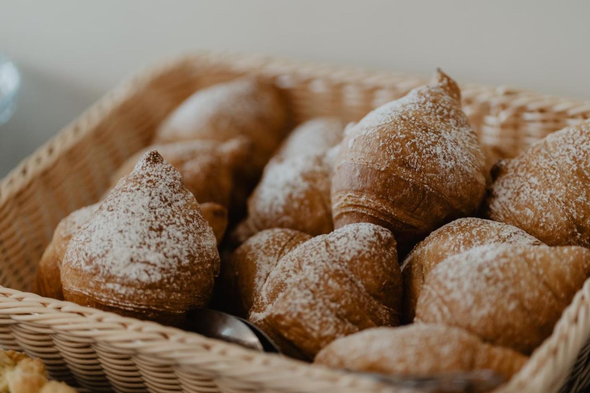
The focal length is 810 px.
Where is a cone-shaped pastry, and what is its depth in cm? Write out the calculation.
Pixel: (419, 353)
Endpoints: (322, 349), (526, 356)
Size in pixels = √((526 − 322)² + (356 − 349)²) = 204 px
Physical size ≈ 9.0 cm
Distance = focal length × physical size / size in pixels = 810 × 9.0 / 204 = 35.7 cm
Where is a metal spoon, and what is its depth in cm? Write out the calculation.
Pixel: (265, 344)
Endpoints: (185, 320), (496, 386)
Size in pixels = √((496 − 185)² + (386 − 320)²) = 318 px
Physical size ≈ 15.9 cm
Distance = focal length × physical size / size in pixels = 810 × 15.9 / 318 = 40.5 cm
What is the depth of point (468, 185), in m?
0.449
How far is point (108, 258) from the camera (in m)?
0.418
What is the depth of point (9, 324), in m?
0.425
